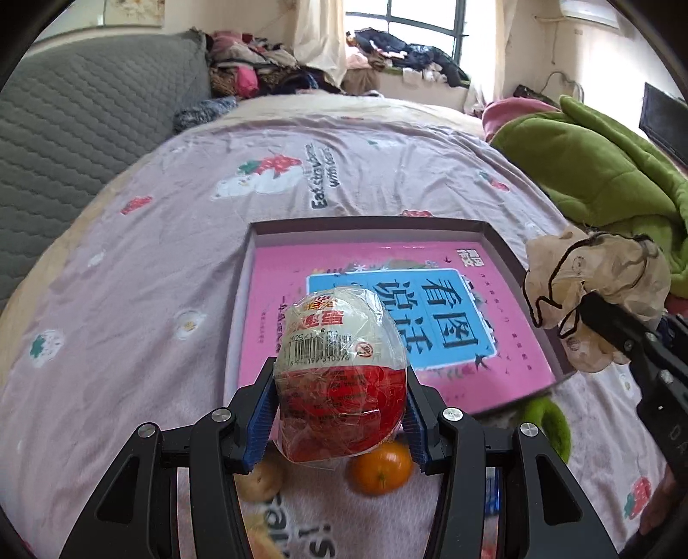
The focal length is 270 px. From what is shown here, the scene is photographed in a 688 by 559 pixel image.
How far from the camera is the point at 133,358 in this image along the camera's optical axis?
0.185 meters

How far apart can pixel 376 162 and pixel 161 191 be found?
0.412 meters

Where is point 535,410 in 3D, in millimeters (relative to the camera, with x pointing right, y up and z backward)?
(150, -88, -148)

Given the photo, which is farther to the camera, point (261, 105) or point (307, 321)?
point (261, 105)

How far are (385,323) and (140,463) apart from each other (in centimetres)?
9.8

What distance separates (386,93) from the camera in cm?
201.5

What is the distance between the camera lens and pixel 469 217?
1.190 ft

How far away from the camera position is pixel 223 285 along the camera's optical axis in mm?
252

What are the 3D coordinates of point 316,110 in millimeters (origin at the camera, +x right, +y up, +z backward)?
(-92, 720, -856)

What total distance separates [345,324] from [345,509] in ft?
0.449

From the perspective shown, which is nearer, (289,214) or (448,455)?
(448,455)

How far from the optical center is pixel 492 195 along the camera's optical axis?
0.413 meters

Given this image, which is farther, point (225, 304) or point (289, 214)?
point (289, 214)

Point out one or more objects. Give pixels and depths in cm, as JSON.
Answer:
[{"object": "pink strawberry-print sheet", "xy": [172, 241], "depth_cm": 29.7}, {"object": "shallow box", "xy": [370, 224], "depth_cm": 30.0}, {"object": "pink book", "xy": [508, 357], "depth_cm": 20.8}, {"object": "potato", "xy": [262, 477], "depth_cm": 13.1}]

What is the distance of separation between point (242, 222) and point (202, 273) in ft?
0.313

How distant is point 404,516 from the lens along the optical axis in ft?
0.416

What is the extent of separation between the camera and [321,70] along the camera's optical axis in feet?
4.968

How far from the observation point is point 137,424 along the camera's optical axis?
14.9 centimetres
